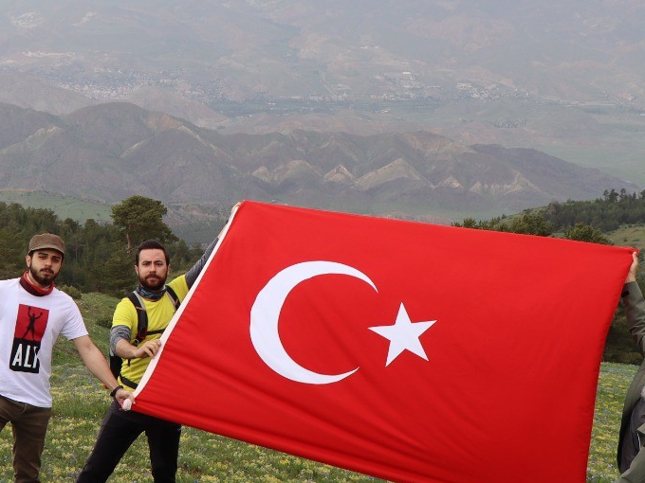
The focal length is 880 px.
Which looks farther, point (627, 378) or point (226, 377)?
point (627, 378)

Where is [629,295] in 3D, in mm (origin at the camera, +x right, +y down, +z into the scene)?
(4037, 723, 11882)

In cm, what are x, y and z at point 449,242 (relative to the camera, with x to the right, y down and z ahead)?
(176, 3, 1248)

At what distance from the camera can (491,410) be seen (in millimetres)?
11515

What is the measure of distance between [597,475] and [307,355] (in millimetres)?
12255

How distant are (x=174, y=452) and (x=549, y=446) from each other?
4.87 metres

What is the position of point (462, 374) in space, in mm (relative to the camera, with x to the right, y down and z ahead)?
(1812, 1745, 11663)

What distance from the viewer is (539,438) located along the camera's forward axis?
11.4m

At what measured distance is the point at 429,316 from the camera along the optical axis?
39.3ft

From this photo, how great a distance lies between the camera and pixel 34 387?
11.0m

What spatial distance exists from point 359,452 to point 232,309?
251 centimetres

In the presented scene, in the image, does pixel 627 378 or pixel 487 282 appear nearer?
pixel 487 282

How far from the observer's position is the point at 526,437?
1141cm

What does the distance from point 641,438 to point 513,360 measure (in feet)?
5.88

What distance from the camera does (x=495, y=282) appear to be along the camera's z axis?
1210cm

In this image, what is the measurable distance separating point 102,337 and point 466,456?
60671 mm

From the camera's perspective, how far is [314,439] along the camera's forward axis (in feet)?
37.6

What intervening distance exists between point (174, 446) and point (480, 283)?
4668 millimetres

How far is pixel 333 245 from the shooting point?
12.6m

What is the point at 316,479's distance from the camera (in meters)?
19.2

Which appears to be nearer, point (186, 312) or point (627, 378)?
point (186, 312)
